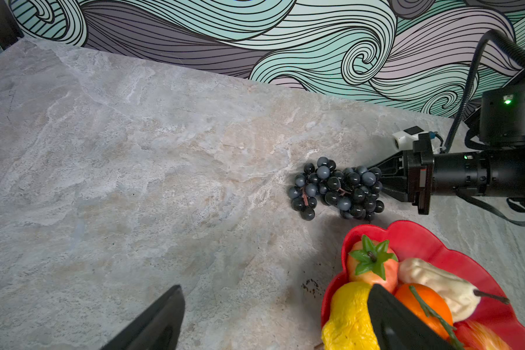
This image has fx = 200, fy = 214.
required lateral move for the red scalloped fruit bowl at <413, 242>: right
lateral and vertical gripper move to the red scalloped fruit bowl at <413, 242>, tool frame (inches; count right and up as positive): [7.3, -4.1]
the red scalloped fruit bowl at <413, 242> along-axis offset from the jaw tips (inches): 5.4
